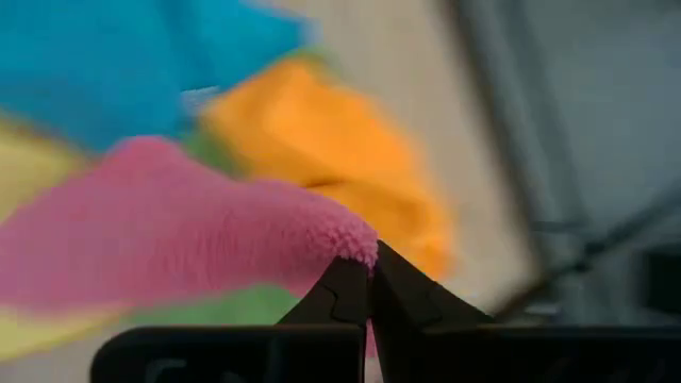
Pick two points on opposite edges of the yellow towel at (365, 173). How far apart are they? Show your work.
Real span ≈ 23.6 cm
Edge pixels: (233, 89), (449, 227)
Span in the image = √((449 - 233)² + (227 - 89)²) = 256 px
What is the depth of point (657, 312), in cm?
163.5
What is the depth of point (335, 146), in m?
0.29
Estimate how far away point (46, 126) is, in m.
0.26
